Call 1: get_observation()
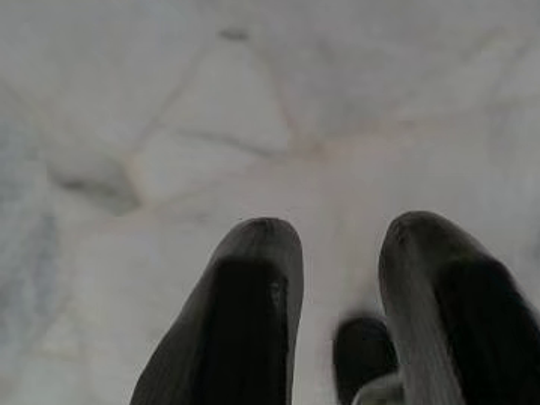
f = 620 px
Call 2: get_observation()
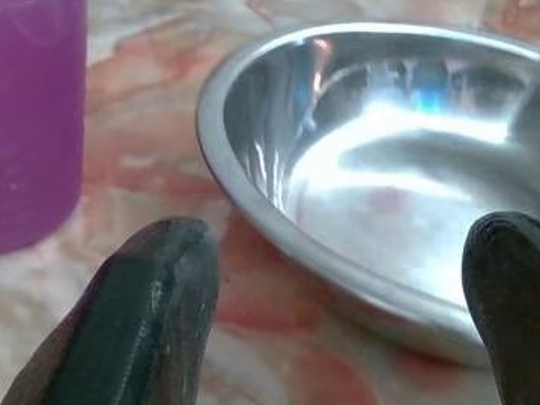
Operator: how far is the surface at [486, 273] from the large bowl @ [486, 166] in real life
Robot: roughly 14.5 centimetres
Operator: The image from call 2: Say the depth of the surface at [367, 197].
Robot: roughly 21.5 centimetres
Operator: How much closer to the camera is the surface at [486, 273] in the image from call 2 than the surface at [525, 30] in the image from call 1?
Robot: 62.5 centimetres
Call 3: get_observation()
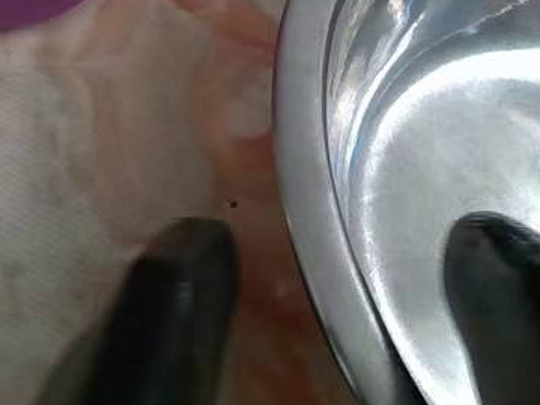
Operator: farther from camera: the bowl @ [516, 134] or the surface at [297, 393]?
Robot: the bowl @ [516, 134]
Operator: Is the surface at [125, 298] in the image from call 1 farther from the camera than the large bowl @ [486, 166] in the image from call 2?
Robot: yes
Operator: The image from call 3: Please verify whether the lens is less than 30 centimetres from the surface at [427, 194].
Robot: yes
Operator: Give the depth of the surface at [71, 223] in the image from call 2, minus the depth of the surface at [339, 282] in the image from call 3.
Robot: 11.7 centimetres
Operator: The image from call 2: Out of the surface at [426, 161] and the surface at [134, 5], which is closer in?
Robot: the surface at [426, 161]
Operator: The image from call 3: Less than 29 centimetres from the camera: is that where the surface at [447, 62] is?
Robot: yes
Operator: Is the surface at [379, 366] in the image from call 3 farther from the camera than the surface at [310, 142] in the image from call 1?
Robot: no
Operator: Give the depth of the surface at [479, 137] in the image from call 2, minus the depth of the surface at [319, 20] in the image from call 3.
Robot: 13.7 centimetres
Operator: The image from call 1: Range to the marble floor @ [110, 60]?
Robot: roughly 79.2 centimetres
